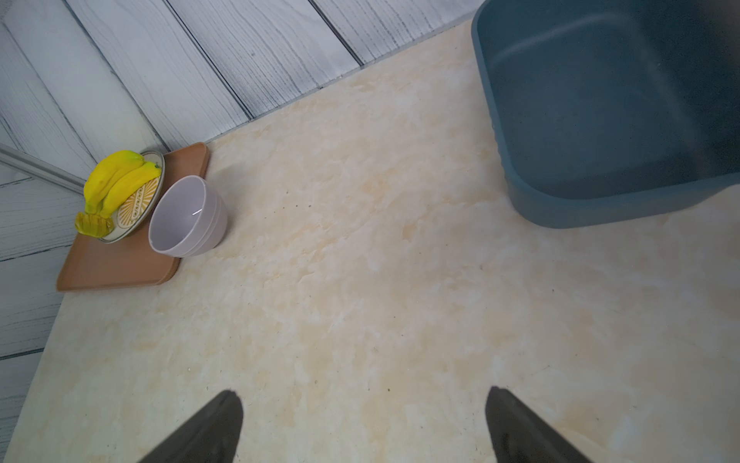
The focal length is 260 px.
### Should a centred tool travel towards or away from the left side of the frame to grab the dark teal storage box @ (600, 100)?
away from

### If the camera had to dodge the dark teal storage box @ (600, 100), which way should it dodge, left or right?
left

### Where would the lavender bowl @ (185, 216) land, top or bottom, once the image is given a quarter-turn counterclockwise?
bottom

